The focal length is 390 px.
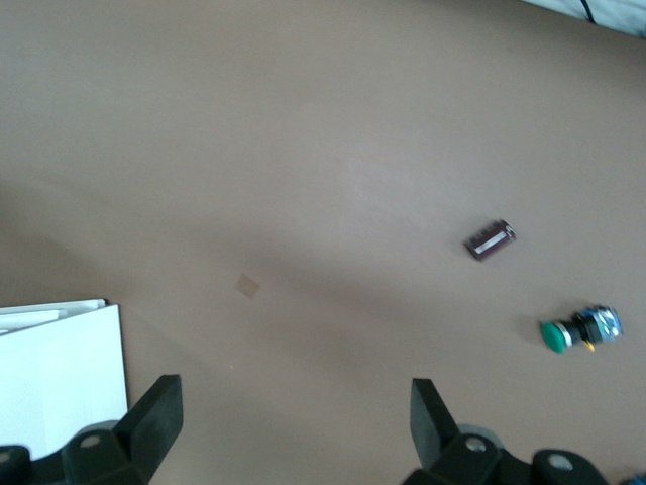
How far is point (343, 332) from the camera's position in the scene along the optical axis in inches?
20.44

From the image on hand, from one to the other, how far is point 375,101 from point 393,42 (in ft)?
0.249

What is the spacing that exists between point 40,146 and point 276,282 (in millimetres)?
395

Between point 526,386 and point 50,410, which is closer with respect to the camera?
point 50,410

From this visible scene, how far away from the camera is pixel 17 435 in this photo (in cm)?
39.2

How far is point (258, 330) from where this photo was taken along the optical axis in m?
0.533

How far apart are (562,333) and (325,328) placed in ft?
0.947

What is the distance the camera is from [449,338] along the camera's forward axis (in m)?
0.503

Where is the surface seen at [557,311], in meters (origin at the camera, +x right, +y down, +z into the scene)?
(0.291, 0.085, 0.486)

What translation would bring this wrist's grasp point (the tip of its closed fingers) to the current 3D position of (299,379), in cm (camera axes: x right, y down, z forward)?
(-2.5, 12.4, 36.7)

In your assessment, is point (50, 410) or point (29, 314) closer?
point (50, 410)

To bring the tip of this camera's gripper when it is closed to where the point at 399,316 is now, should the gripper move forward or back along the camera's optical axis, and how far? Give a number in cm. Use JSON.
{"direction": "forward", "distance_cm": 34.5}

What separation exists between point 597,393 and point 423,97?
0.431m

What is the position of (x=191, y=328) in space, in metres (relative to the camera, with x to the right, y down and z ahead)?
(-0.188, 0.118, 0.545)

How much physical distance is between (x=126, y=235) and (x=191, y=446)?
0.314m

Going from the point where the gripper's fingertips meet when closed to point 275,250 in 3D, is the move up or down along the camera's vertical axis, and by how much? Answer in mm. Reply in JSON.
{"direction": "up", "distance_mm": 52}

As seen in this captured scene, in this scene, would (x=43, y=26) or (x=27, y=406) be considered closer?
(x=27, y=406)

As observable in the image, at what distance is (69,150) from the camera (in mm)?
552

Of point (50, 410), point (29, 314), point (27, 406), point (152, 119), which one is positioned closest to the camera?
point (27, 406)

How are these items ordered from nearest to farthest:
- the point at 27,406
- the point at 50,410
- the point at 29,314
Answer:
the point at 27,406 → the point at 50,410 → the point at 29,314

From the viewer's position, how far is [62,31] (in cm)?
54.5

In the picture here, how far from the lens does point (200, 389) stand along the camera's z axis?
54.8 cm

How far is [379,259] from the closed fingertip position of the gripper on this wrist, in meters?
0.356

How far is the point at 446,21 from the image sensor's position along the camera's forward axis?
483 millimetres

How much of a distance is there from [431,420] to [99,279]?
22.30 inches

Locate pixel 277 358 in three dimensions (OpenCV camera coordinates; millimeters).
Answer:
(-66, 155, 532)

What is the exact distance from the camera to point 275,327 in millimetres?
530
